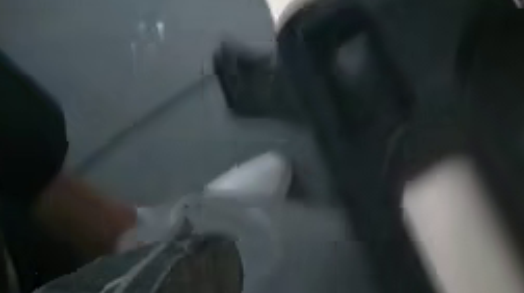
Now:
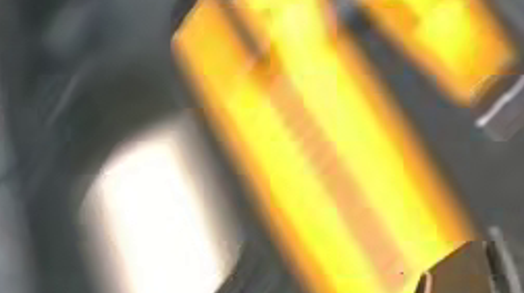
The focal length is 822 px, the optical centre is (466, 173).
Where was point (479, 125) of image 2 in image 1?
out of view
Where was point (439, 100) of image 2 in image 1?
out of view
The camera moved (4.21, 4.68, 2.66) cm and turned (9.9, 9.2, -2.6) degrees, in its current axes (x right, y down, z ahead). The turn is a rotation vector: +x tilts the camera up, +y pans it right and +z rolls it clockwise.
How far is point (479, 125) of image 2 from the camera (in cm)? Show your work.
Match in image 1: out of view, so can't triangulate
Estimated depth ≈ 19.6 cm
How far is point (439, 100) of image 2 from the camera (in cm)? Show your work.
Match in image 1: out of view, so can't triangulate
Estimated depth ≈ 20.3 cm
